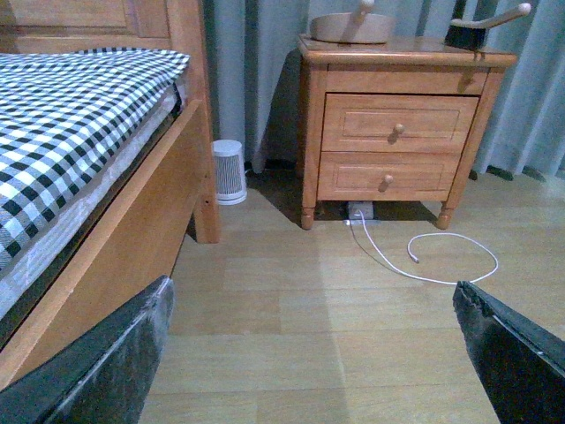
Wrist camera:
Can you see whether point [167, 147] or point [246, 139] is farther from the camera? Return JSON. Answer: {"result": "point [246, 139]"}
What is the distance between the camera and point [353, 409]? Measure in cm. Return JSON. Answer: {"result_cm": 60.7}
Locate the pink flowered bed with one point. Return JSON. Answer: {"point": null}
